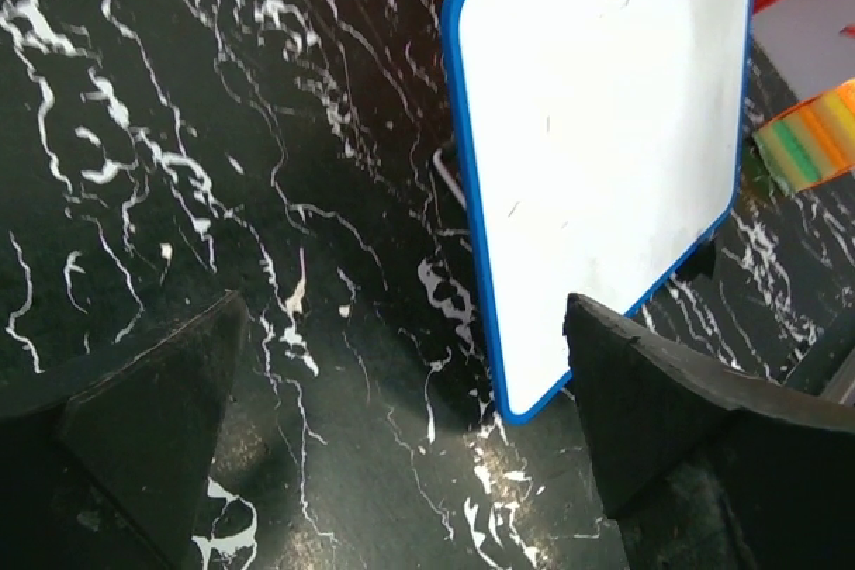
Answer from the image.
Question: What's the distance between the gripper's fingertips and the whiteboard at [596, 55]?
Answer: The fingertips are 17.2 cm from the whiteboard at [596, 55].

